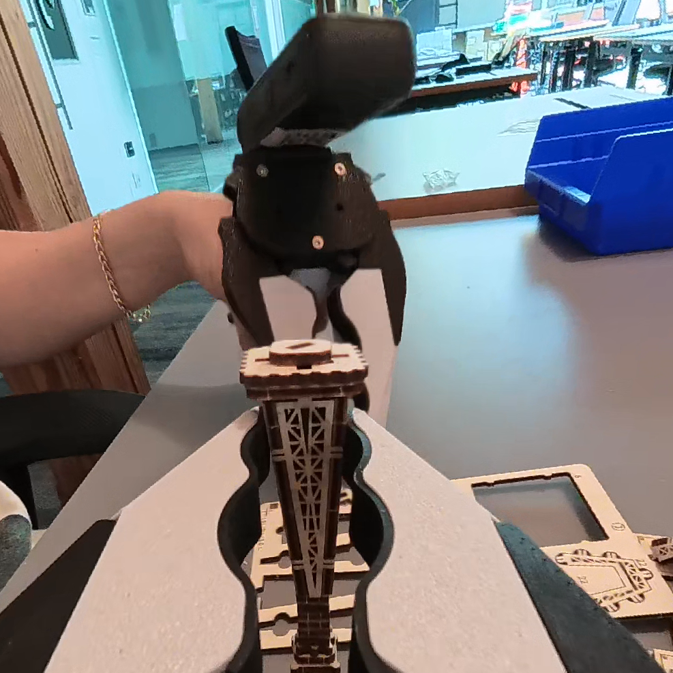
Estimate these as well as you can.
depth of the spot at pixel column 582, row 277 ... 0.53 metres
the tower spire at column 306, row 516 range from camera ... 0.14 metres
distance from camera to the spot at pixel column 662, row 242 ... 0.57 metres
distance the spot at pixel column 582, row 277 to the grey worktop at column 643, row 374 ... 0.18 metres
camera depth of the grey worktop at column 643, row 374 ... 0.36 metres
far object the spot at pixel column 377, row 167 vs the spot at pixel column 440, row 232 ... The spot at pixel column 377, row 167
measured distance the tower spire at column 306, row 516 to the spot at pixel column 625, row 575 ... 0.15 metres
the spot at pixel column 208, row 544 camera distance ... 0.08 metres
